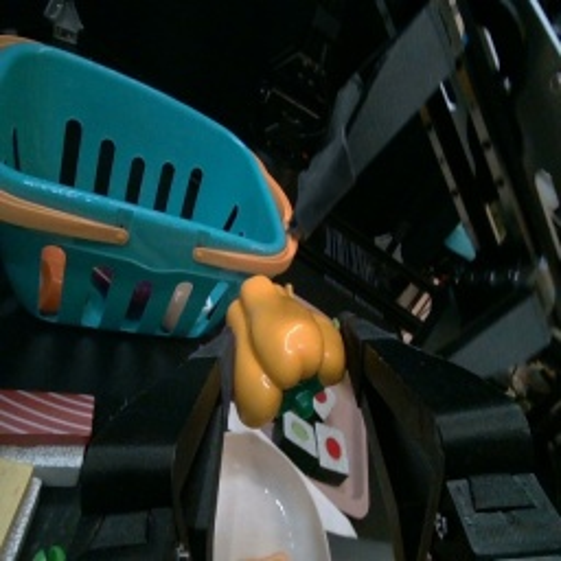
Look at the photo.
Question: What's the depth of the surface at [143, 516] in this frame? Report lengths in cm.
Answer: The surface at [143, 516] sits about 6.9 centimeters away.

